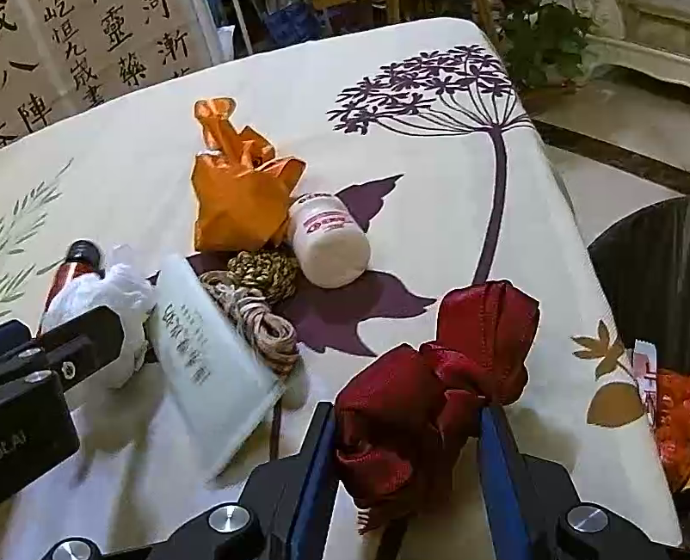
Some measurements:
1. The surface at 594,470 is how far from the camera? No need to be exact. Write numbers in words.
Twelve centimetres.
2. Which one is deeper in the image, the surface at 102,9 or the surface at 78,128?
The surface at 102,9.
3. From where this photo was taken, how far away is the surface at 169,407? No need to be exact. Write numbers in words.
Eighteen centimetres.
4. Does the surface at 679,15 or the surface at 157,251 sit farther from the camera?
The surface at 679,15.
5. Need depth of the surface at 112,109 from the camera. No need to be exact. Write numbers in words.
Forty-four centimetres.
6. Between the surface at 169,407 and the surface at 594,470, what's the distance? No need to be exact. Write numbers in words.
Fourteen centimetres.
